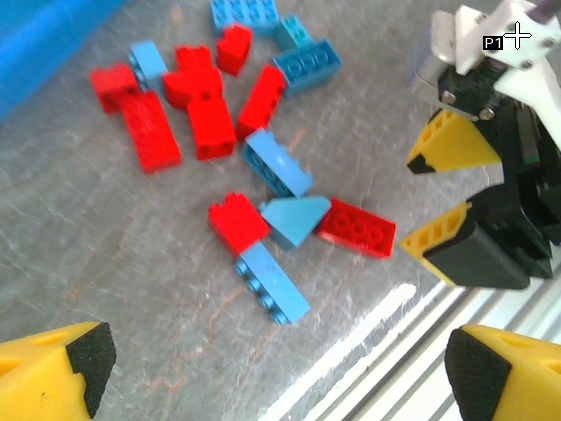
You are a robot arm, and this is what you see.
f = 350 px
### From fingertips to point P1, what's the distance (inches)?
roughly 5.2 inches

